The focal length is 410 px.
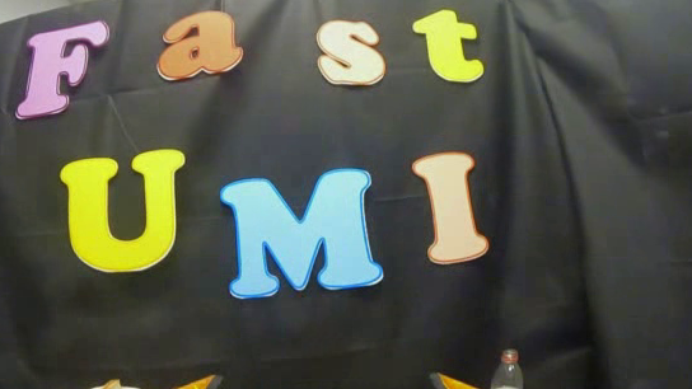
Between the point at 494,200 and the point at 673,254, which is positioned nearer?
the point at 673,254

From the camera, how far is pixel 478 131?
1.046 meters

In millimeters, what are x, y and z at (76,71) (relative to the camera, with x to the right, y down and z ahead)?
(-715, -389, 876)

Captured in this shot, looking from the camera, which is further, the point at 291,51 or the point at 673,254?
the point at 291,51

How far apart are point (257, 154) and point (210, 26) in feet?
1.496

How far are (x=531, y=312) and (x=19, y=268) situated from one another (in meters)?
1.276

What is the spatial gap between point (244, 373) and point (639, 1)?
139.2 cm

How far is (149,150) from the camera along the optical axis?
0.881 metres

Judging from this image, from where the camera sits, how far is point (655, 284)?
0.639 meters

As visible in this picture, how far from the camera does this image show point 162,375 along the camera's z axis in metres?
0.771

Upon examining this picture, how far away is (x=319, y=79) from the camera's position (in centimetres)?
100.5

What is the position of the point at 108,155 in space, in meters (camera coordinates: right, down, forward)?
(-0.563, -0.112, 0.856)

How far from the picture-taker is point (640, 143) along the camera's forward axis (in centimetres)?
72.3

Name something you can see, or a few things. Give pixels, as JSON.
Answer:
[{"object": "clear plastic bottle", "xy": [509, 378]}]

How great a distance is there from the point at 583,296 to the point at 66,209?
127.1cm

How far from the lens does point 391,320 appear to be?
0.898 metres

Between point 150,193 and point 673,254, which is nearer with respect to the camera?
point 673,254

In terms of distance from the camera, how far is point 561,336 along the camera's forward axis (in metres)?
0.859
